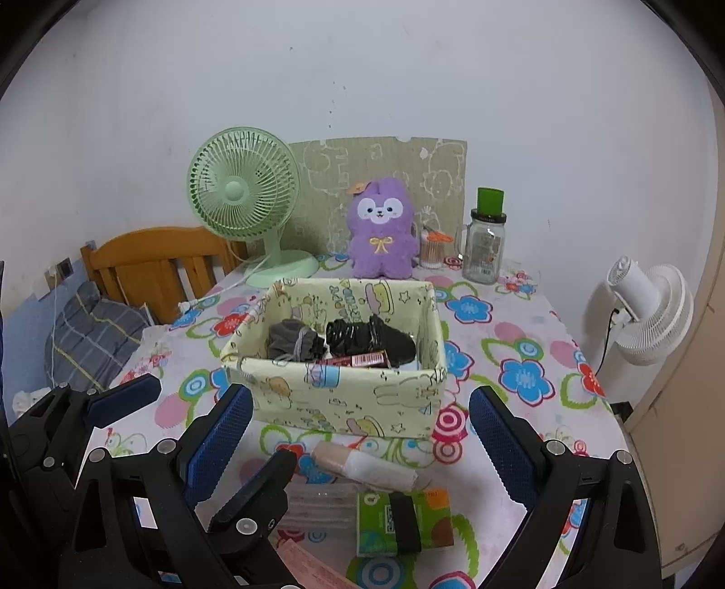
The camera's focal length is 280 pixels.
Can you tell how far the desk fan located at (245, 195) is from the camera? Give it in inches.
Around 16.2 inches.
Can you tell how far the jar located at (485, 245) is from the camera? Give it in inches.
Around 19.0 inches.
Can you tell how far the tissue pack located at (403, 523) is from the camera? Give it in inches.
Around 6.3 inches.
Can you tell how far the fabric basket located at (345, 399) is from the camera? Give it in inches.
Around 8.8 inches.
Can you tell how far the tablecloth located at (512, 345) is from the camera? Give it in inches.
Around 14.3 inches.
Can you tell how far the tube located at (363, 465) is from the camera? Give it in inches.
Around 8.6 inches.
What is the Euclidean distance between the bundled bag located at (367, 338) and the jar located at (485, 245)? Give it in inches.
Around 12.9 inches.
